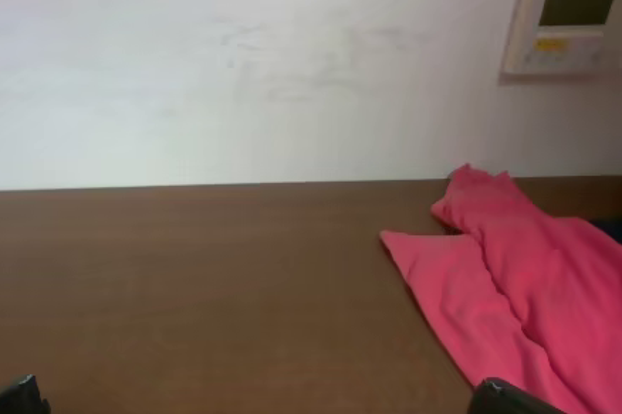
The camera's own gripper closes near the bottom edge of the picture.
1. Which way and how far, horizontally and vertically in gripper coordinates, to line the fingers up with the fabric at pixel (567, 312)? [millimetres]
right 240 millimetres / down 133 millimetres
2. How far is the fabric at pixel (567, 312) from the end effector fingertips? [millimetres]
roughly 355 millimetres
